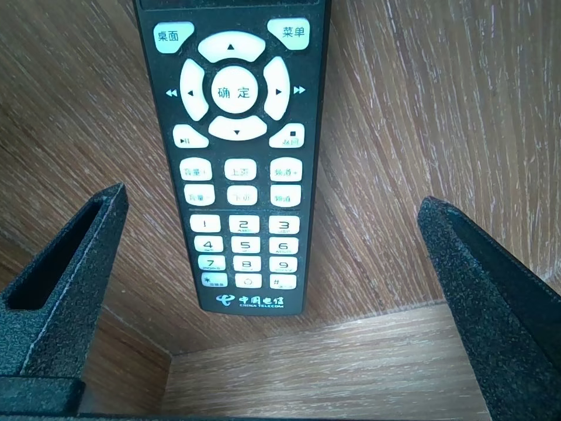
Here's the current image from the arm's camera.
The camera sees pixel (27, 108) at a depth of 5 in.
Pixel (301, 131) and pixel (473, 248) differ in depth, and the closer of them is pixel (473, 248).
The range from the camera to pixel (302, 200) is 5 in.
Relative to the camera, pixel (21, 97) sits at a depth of 5 in.
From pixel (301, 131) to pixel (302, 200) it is 1 in.
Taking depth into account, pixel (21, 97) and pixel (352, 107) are 5 in apart.
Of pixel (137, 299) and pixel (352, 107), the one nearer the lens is pixel (352, 107).
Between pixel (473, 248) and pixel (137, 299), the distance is 7 in.
